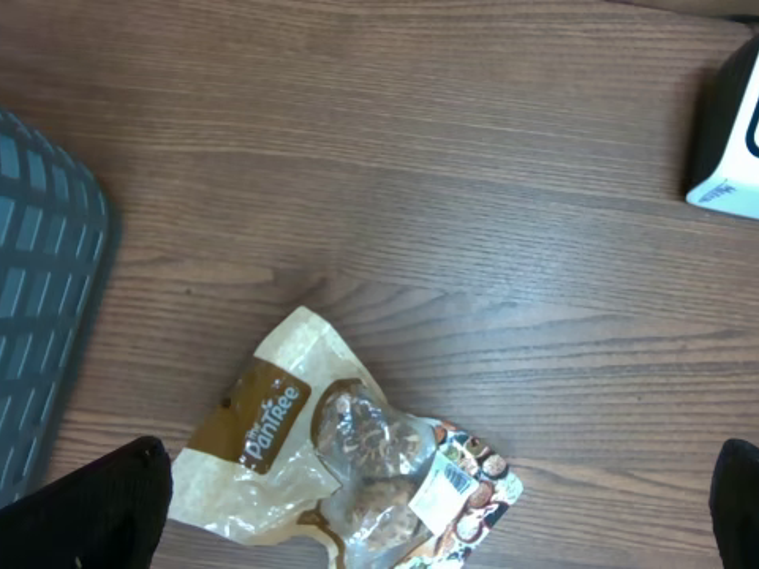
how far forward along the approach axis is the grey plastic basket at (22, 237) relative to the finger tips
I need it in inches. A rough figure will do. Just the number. 7
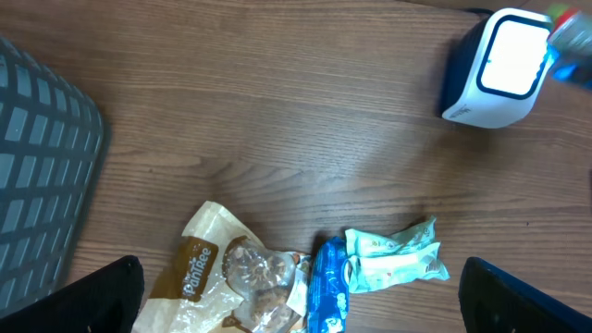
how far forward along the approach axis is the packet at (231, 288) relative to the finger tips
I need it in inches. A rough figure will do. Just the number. 7
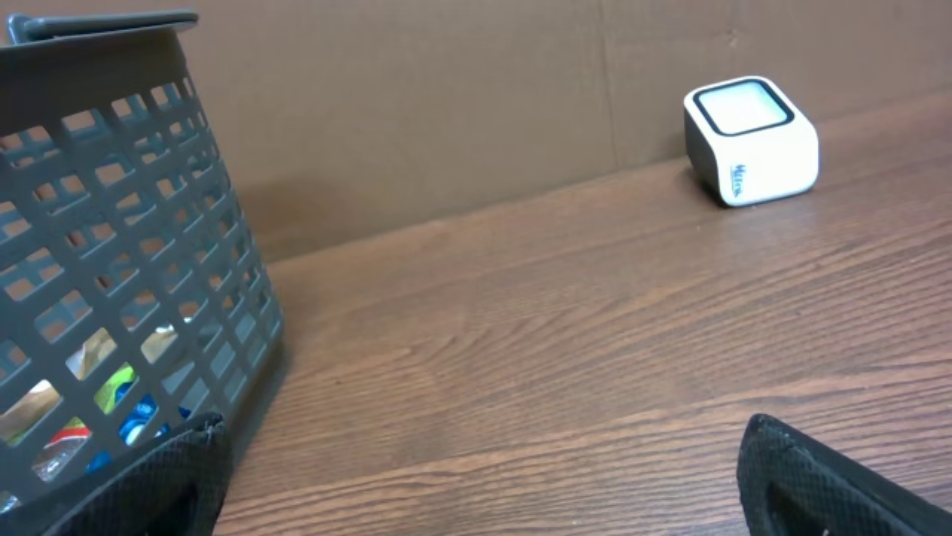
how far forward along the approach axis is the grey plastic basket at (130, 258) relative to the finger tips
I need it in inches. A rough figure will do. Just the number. 7
